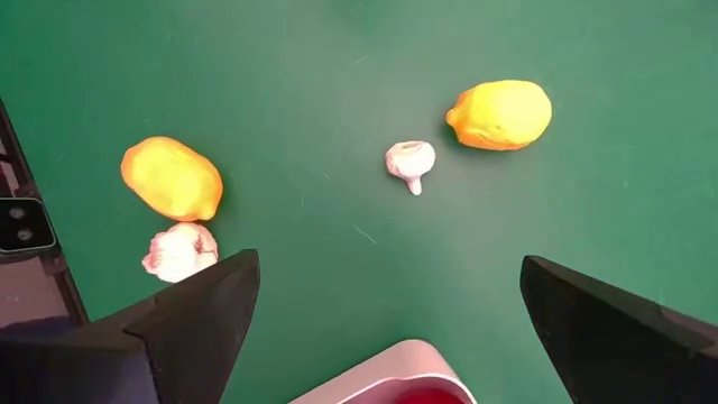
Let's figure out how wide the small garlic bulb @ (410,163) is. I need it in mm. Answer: 31 millimeters
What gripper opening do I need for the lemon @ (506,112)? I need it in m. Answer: 0.045 meters
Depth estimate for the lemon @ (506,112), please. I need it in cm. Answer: 23.8 centimeters
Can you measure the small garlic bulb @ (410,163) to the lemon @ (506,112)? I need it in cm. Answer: 7.1 centimeters
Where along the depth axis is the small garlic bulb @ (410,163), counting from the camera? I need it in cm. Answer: 25.7 centimeters
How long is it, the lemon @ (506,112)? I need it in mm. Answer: 71 millimeters
